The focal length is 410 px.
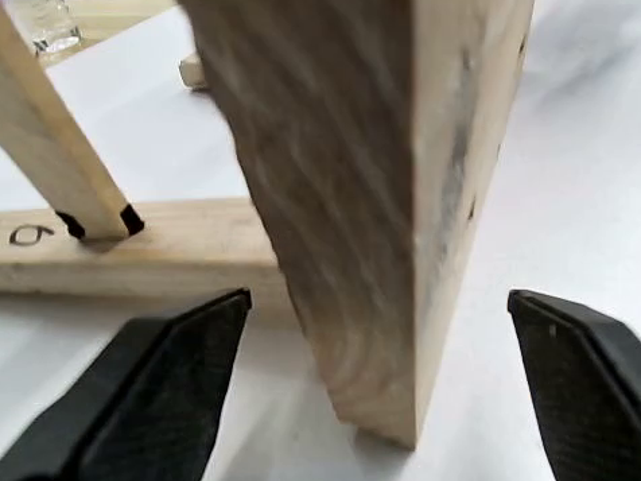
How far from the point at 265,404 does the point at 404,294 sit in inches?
3.40

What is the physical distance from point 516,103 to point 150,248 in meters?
0.20

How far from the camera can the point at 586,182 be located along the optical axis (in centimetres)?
17.0

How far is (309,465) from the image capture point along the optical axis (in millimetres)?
116

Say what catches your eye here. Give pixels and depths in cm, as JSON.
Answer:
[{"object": "short crossbar", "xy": [101, 251], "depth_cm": 16.1}]

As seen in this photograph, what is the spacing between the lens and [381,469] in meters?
0.11

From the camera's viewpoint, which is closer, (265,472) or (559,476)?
(559,476)

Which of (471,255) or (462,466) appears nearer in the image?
(462,466)

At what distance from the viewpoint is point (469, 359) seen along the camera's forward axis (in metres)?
0.12

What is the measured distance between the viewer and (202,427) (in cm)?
8.0

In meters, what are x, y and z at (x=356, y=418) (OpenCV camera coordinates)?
(0.010, 0.050, 0.111)

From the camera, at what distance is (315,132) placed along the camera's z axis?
0.06m

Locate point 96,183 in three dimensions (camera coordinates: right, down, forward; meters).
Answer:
(-0.070, -0.018, 0.141)

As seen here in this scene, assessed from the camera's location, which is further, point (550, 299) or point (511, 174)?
point (511, 174)

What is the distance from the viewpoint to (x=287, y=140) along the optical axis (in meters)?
0.06

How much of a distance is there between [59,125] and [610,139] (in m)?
0.22

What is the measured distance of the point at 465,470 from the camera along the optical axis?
0.10 meters

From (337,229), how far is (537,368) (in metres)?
0.05
